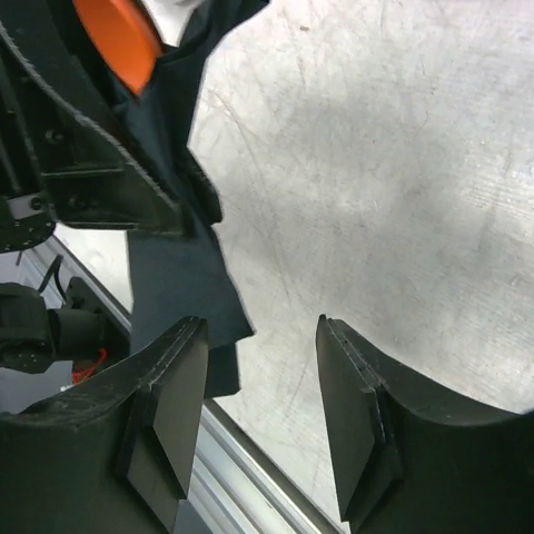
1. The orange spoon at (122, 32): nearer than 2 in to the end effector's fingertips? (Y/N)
N
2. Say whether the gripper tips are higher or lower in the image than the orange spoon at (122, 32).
lower
